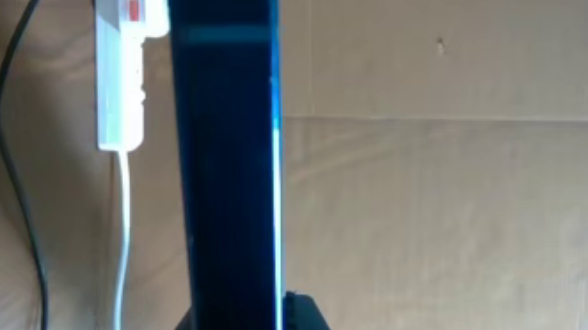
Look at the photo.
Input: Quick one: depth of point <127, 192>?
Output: 543 mm
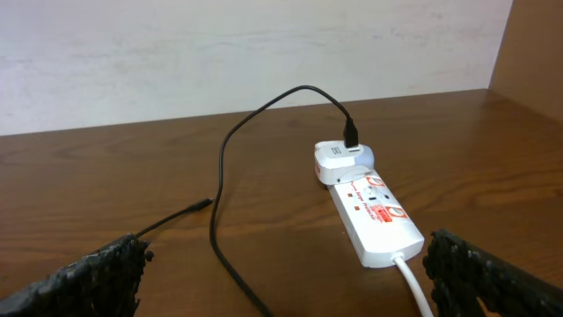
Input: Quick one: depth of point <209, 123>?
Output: 559 mm
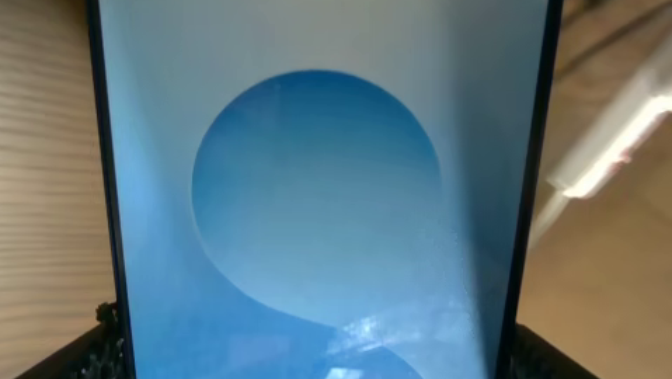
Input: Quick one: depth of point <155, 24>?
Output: 68 mm
